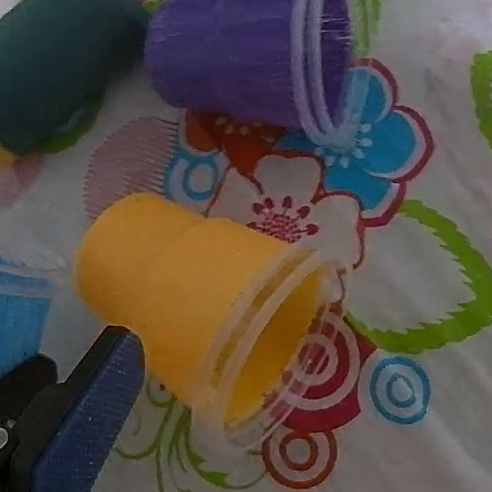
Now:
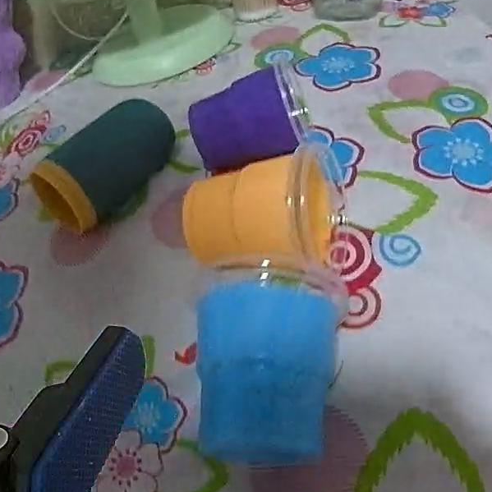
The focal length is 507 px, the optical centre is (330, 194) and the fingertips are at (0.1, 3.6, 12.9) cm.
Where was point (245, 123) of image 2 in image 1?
[225, 83]
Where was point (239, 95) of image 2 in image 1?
[229, 28]
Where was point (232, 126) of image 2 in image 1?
[206, 79]
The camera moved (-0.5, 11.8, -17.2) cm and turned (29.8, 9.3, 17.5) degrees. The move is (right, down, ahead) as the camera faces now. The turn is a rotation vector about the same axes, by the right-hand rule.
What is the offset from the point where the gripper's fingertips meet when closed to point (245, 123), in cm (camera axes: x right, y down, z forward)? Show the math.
Same point in image 1: (225, 83)
Lens distortion: small
With the camera's turn undone = (225, 83) rotated by (-29.8, -9.3, -17.5) degrees = (140, 406)
Disparity in y = 406 - 123 = 283 px
Pixels from centre = 406 - 194 = 212 px
Depth = (focal length * move down - pixels from centre * move ahead) / disparity = (507 * 11.8 - 212 * (-17.2)) / 283 = (5982.6 - (-3646.4)) / 283 = 9629 / 283 = 34.0 cm
Right of the camera ~ -5.8 cm
Down from the camera ~ -4.9 cm
Offset = (right, down, depth) - fingertips = (-5.8, -4.9, 34.0) - (0.1, 3.6, 12.9) = (-5.9, -8.5, 21.1) cm
Is that point where the fingertips would close? no
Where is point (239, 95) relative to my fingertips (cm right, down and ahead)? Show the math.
Same point in image 1: (229, 28)
Lens distortion: noticeable, but triangulation still works here
With the camera's turn undone = (229, 28) rotated by (-29.8, -9.3, -17.5) degrees = (135, 347)
Disparity in y = 347 - 95 = 252 px
Pixels from centre = 347 - 194 = 153 px
Depth = (focal length * move down - pixels from centre * move ahead) / disparity = (507 * 11.8 - 153 * (-17.2)) / 252 = (5982.6 - (-2631.6)) / 252 = 8614.2 / 252 = 34.2 cm
Right of the camera ~ -6.3 cm
Down from the camera ~ -6.8 cm
Offset = (right, down, depth) - fingertips = (-6.3, -6.8, 34.2) - (0.1, 3.6, 12.9) = (-6.4, -10.4, 21.3) cm
Is that point where the fingertips would close? no
